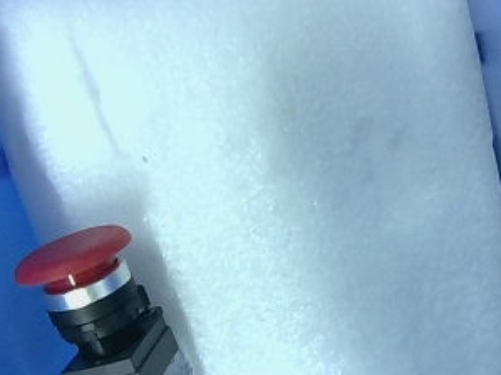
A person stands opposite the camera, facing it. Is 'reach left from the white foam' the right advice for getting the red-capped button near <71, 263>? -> no
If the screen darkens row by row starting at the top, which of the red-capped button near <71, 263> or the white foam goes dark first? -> the white foam
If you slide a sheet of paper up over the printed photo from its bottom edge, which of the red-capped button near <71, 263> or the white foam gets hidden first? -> the red-capped button
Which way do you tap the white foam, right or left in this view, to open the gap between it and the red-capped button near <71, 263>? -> right
